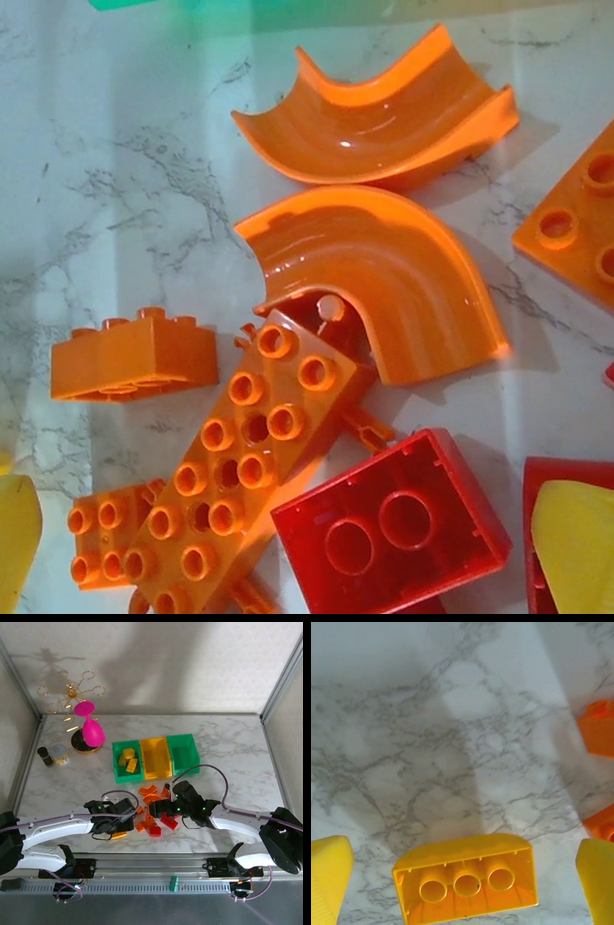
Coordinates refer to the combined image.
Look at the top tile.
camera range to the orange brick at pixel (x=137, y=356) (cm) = 15.0
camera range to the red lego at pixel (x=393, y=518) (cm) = 11.8
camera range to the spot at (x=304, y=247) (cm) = 15.4
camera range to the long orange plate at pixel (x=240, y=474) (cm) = 13.6
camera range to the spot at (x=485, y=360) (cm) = 12.9
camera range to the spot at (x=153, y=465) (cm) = 18.0
